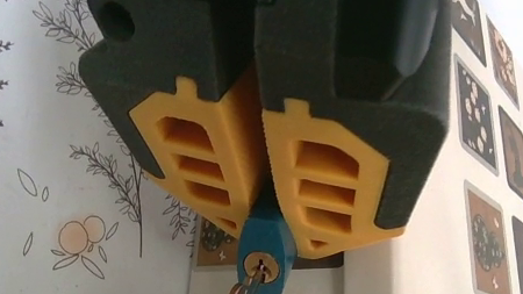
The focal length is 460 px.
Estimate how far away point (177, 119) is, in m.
0.086
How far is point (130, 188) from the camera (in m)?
0.161
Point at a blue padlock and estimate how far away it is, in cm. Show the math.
Location: (266, 239)
Edge pixels: (238, 247), (295, 250)
Apparent span = √((295 − 238)² + (250 − 247)²) = 57 px
Actual span ≈ 1.3 cm
Depth = focal length × actual span / apparent span = 460 × 1.3 / 57 = 10.5 cm
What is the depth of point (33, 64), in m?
0.144
